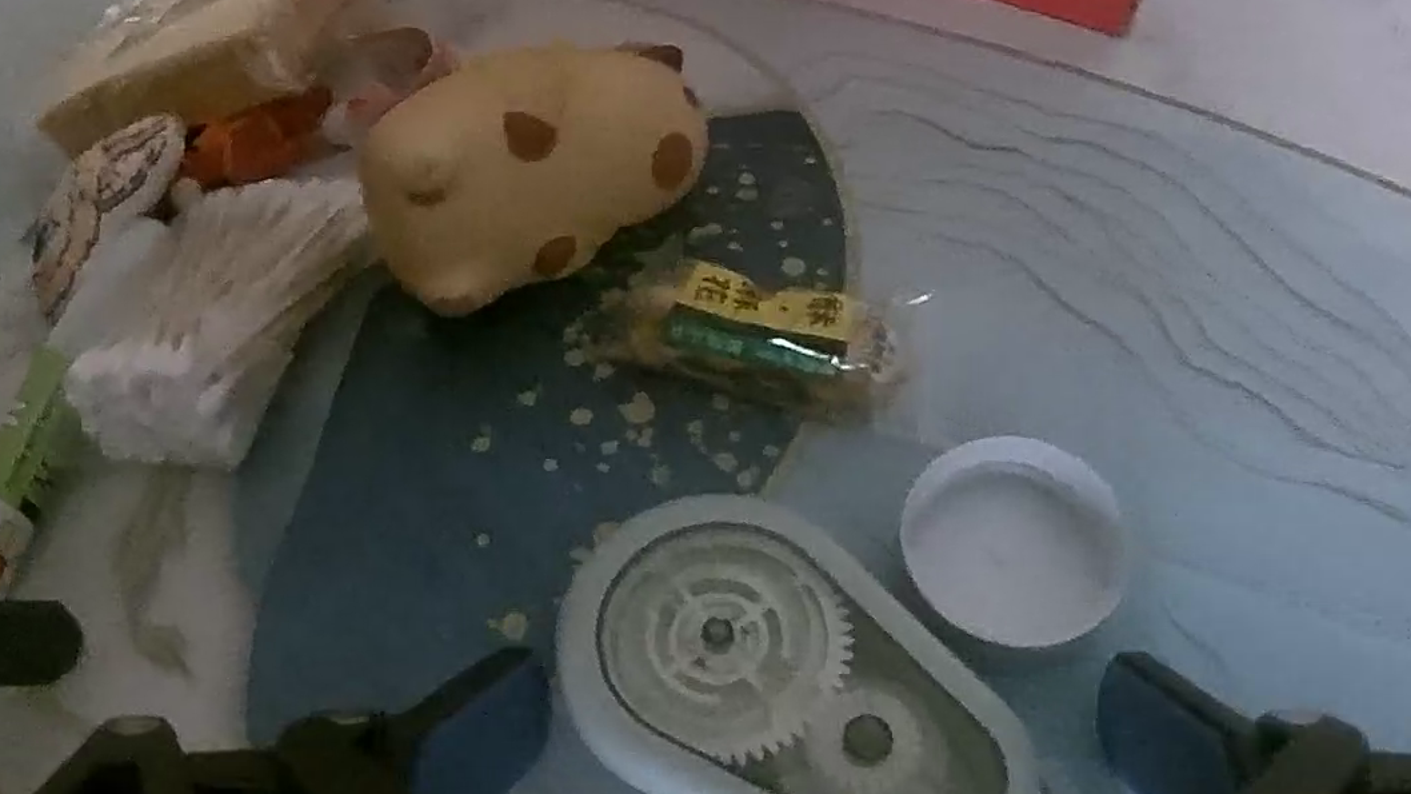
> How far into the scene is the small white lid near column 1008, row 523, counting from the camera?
About 0.169 meters.
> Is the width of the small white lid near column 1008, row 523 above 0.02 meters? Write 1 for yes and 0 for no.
1
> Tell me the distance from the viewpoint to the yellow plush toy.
Close to 0.175 meters.
